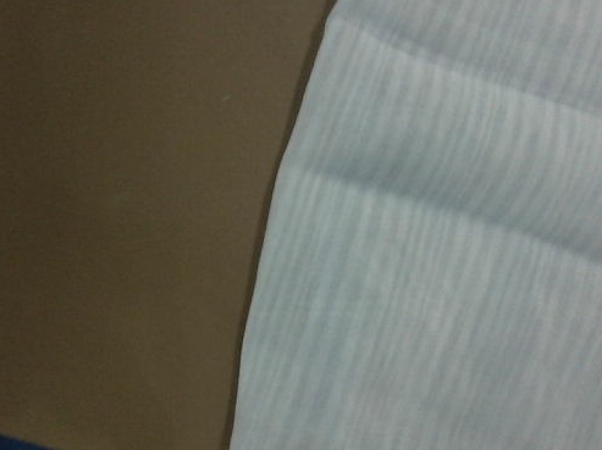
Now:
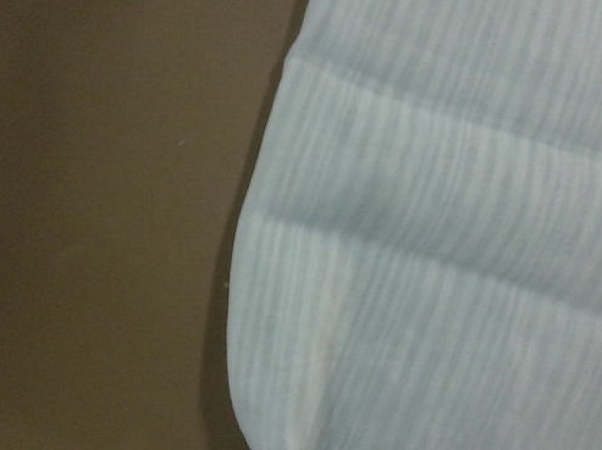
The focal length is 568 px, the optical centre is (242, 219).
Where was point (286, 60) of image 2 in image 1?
[327, 20]
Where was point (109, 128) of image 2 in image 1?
[158, 83]
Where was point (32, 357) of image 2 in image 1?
[84, 298]
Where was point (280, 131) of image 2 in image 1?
[321, 88]
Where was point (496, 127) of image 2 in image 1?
[523, 89]
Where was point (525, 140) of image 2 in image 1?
[550, 102]
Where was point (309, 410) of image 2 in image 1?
[345, 351]
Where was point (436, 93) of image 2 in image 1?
[468, 55]
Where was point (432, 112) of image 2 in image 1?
[464, 74]
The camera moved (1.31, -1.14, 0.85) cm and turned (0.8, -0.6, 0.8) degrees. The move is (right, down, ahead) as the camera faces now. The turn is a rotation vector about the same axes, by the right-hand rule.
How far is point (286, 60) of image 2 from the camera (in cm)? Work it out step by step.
Match in image 1: (327, 20)
Lens distortion: small
Without the rotation = (327, 20) rotated by (-0.8, 0.6, -0.8) degrees = (330, 27)
Shift in x = 330 - 286 = 44 px
Pixels from centre = 330 - 242 = 88 px
Depth = (focal length * move right - pixels from centre * move ahead) / shift = (568 * 1.31 - 88 * 0.85) / 44 = (744.08 - 74.8) / 44 = 669.28 / 44 = 15.2 cm
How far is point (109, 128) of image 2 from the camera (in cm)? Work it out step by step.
Match in image 1: (158, 83)
Lens distortion: small
Without the rotation = (158, 83) rotated by (-0.8, 0.6, -0.8) degrees = (163, 93)
Shift in x = 163 - 109 = 54 px
Pixels from centre = 163 - 242 = -79 px
Depth = (focal length * move right - pixels from centre * move ahead) / shift = (568 * 1.31 - (-79) * 0.85) / 54 = (744.08 - (-67.15)) / 54 = 811.23 / 54 = 15.0 cm
